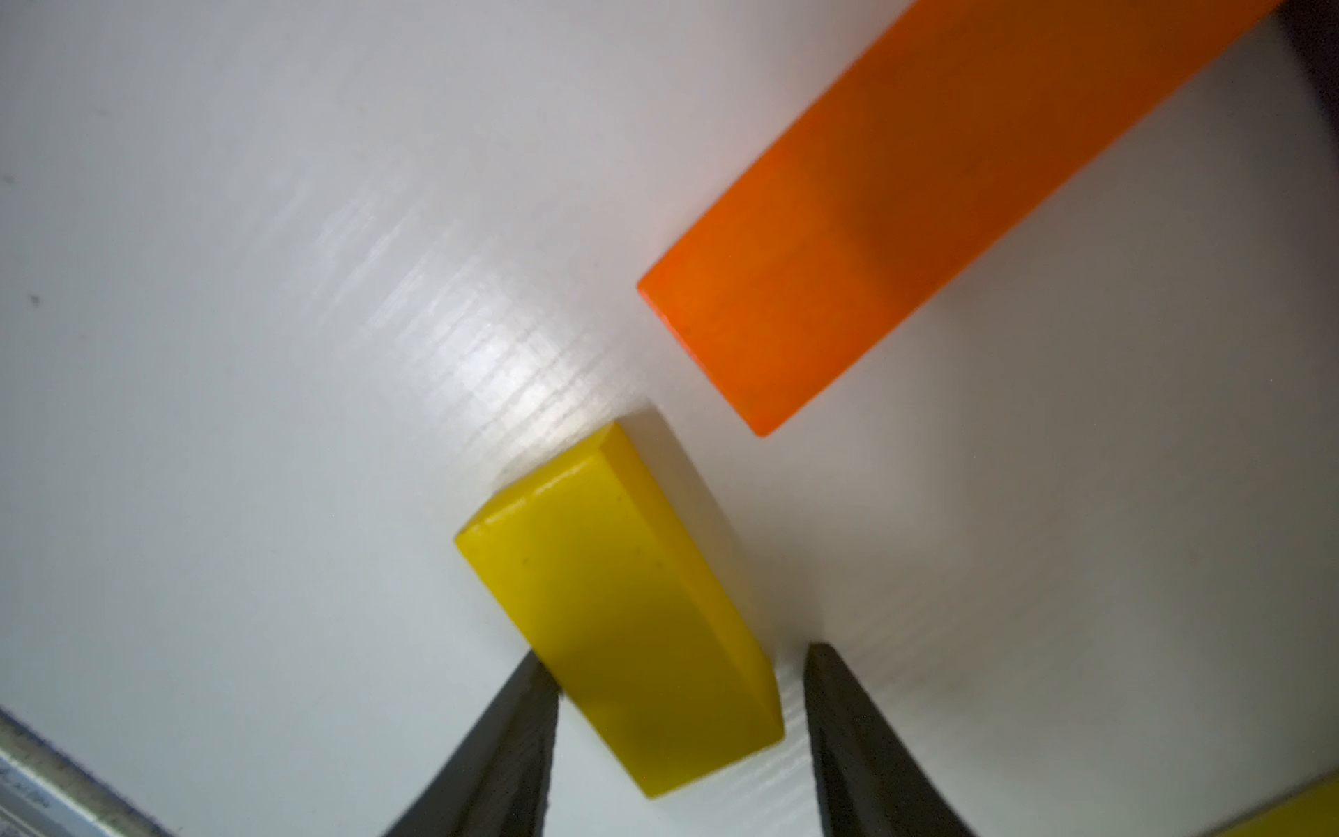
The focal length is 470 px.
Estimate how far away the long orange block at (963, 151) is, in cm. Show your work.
Actual span: about 2.9 cm
Edge pixels: (873, 44), (1021, 220)
Span in pixels = sqrt((1021 - 873)^2 + (220 - 44)^2) = 230 px
Distance = focal length * actual span / span in pixels = 470 * 2.9 / 230 = 5.9 cm
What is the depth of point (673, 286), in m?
0.064
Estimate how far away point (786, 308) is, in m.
0.066
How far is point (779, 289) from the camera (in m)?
0.066
